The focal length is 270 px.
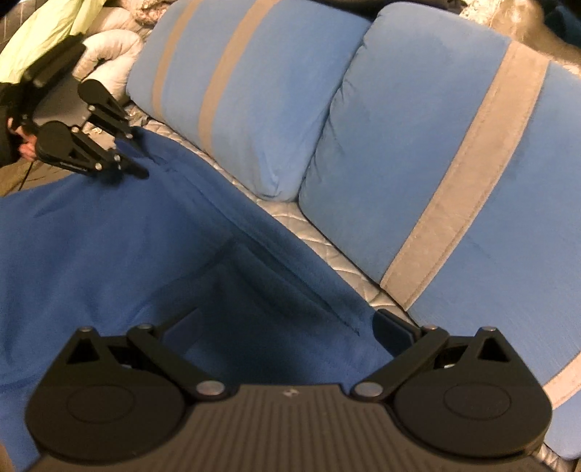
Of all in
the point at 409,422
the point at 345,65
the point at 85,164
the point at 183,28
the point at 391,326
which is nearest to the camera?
the point at 409,422

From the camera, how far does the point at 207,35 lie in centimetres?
37.3

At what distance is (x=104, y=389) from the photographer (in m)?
0.047

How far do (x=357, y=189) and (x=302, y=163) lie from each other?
9.5cm

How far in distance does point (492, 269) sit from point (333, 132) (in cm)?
22.8

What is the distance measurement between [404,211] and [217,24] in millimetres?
450

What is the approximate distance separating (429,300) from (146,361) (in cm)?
26.4

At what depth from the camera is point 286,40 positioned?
11.90 inches

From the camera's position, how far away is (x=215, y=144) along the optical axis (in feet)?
1.375

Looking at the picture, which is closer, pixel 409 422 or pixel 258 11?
pixel 409 422

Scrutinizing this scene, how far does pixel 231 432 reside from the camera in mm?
42

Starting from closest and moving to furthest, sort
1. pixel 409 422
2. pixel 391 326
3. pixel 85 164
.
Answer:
pixel 409 422 → pixel 391 326 → pixel 85 164

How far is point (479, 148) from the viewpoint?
185 mm

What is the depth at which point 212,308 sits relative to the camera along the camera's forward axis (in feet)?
0.714

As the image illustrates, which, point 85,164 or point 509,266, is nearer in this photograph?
point 509,266

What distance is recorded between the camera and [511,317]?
185mm

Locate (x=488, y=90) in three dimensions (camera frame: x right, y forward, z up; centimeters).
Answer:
(18.0, 16.6, 13.9)

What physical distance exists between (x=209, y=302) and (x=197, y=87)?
1.286ft

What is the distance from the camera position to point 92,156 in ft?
0.787

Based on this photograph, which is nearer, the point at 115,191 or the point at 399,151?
the point at 399,151

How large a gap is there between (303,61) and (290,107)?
0.070 meters

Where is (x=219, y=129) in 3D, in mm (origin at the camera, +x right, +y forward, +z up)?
(-113, 404, 187)

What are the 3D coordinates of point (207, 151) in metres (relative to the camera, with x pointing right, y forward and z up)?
(-0.141, 0.439, 0.160)
